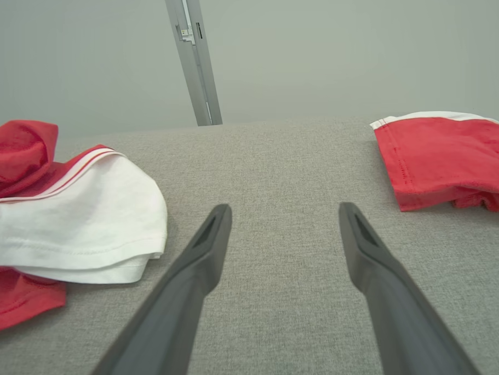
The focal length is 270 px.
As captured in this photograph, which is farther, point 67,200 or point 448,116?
point 448,116

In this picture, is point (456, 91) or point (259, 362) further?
point (456, 91)

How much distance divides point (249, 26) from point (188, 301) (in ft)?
2.207

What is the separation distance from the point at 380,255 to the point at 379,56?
2.310 ft

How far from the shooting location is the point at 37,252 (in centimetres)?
19.2

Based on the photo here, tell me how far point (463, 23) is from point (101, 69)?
2.863 ft

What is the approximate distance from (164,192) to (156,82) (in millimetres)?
508

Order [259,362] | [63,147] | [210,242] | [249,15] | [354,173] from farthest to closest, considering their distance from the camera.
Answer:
1. [249,15]
2. [63,147]
3. [354,173]
4. [259,362]
5. [210,242]

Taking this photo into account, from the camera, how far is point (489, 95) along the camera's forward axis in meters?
0.659

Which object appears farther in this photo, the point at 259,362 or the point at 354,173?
the point at 354,173

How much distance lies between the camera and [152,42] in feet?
2.112

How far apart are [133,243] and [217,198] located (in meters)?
0.088

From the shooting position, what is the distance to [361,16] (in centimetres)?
58.2

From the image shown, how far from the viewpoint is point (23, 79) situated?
71.1 centimetres

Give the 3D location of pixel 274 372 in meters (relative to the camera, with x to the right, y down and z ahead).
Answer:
(0.015, 0.109, 0.154)

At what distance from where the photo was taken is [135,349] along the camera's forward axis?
60mm

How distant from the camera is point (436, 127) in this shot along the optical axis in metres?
0.284

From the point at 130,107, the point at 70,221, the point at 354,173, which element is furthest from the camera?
the point at 130,107

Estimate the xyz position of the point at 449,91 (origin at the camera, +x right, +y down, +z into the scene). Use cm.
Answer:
(53.2, -25.8, 66.1)

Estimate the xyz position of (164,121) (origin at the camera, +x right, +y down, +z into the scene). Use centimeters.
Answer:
(-23.0, -18.0, 76.3)

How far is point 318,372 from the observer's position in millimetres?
151

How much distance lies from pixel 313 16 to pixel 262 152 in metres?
0.441

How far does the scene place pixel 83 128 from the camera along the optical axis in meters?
0.786
